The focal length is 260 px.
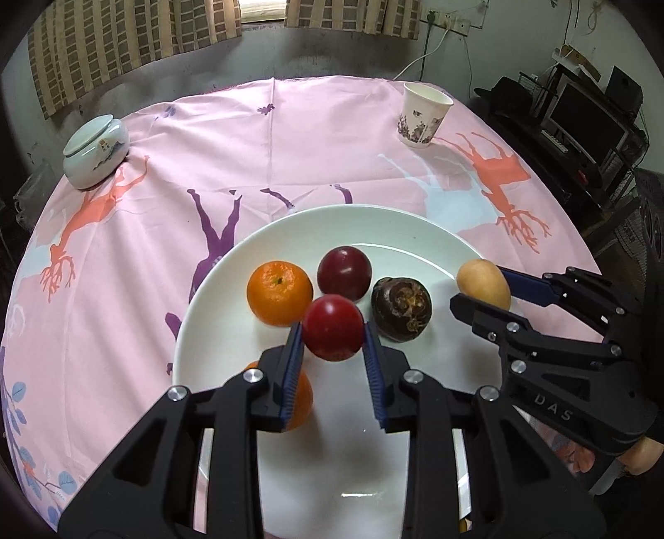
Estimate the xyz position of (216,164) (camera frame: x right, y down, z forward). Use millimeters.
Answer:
(-145, -124, 281)

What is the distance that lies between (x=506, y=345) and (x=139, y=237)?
312mm

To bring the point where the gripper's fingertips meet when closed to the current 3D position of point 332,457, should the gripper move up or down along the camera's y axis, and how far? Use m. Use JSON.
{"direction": "down", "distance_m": 0.091}

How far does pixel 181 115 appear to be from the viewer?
1.151ft

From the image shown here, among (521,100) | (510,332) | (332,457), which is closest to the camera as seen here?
(510,332)

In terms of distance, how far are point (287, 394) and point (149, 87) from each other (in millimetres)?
1132

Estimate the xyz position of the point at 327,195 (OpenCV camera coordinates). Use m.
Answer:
(-0.005, -0.070, 0.256)

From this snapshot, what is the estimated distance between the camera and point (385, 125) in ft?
1.14

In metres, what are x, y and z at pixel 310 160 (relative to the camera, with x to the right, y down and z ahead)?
(-0.026, -0.124, 0.290)

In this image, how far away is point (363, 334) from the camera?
0.12 m

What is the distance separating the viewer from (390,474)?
0.12 metres

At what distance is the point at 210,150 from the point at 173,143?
0.272 ft

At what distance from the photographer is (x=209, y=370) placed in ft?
0.47

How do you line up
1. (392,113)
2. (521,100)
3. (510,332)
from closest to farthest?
(510,332)
(392,113)
(521,100)

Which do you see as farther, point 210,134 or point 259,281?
point 210,134

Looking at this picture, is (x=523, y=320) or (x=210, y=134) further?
(x=210, y=134)

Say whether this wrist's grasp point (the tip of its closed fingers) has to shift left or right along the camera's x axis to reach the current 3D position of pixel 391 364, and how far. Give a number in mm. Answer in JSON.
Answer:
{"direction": "right", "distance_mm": 22}

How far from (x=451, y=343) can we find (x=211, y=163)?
32.7 cm

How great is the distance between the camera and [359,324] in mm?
116

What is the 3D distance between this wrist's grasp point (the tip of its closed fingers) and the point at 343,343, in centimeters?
2.0

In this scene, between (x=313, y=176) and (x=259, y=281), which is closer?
(x=259, y=281)

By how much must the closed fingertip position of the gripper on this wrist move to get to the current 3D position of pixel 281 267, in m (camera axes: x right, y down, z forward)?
(-0.032, -0.032, 0.033)

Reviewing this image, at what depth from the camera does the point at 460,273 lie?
153mm

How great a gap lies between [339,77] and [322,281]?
490mm

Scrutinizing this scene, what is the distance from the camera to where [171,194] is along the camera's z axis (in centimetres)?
24.3

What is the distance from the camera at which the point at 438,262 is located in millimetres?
204

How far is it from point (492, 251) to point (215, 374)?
0.27 metres
